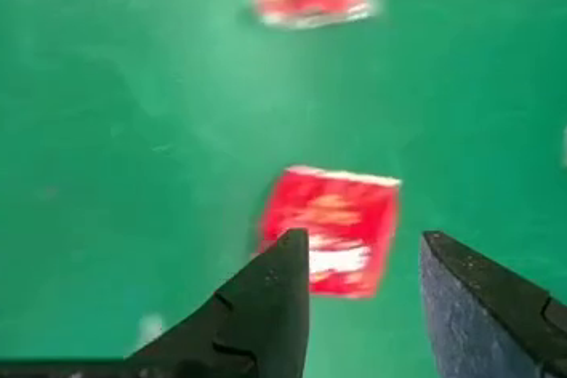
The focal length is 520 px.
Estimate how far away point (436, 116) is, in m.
0.307
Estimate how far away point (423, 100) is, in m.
0.302
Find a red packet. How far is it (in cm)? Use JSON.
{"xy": [338, 204], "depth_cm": 29.2}
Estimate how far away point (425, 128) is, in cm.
30.6
